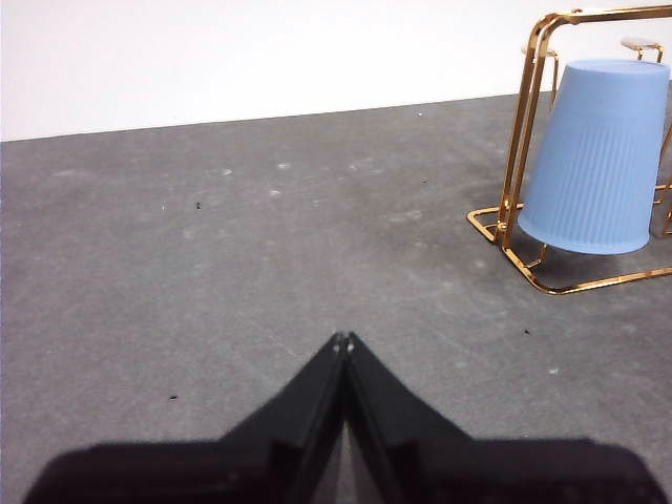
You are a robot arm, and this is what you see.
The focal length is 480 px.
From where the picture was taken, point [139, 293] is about 35.5 centimetres away.
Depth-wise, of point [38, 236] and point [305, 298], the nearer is point [305, 298].
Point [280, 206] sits 47.0 centimetres from the camera.
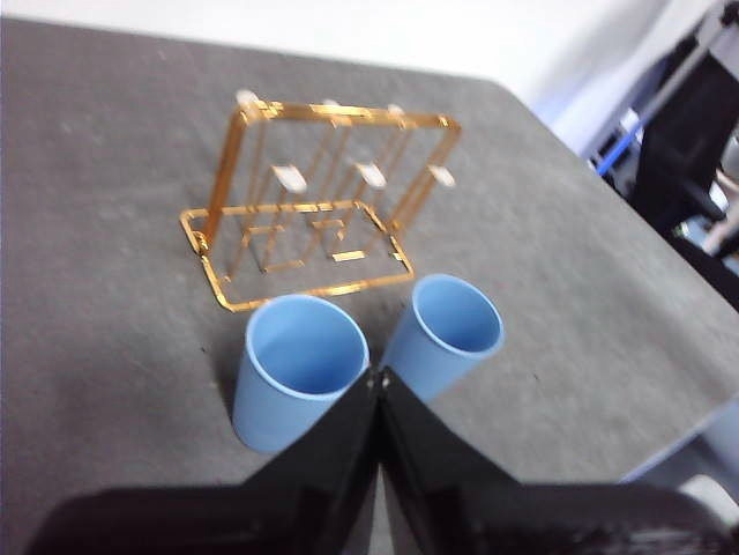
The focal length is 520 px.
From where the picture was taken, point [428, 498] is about 7.3 centimetres away.
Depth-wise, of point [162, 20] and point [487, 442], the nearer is point [487, 442].
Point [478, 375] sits 54.2 centimetres from the camera.
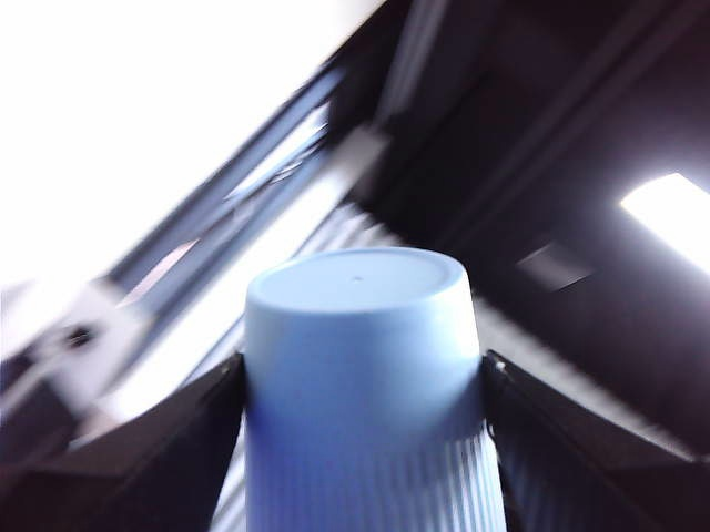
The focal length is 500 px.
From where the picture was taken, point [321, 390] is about 10.4 centimetres away.
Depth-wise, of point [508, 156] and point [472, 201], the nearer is point [508, 156].
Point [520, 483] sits 10.7 centimetres from the camera.
